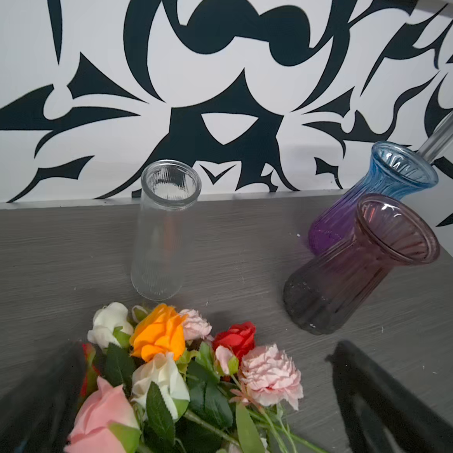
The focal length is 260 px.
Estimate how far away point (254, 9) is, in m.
0.383
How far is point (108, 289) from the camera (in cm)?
40.4
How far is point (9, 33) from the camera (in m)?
0.325
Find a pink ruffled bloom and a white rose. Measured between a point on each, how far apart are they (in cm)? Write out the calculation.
Pink ruffled bloom: pixel (269, 372), depth ≈ 29.7 cm
White rose: pixel (160, 371), depth ≈ 26.5 cm
Difference across the image ≈ 12.0 cm
Depth difference = 29.7 − 26.5 = 3.2 cm
Distance = √(difference across the image² + depth difference²) = √(12.0² + 3.2²) = 12.4 cm
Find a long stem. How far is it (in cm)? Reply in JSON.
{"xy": [188, 415], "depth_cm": 27.7}
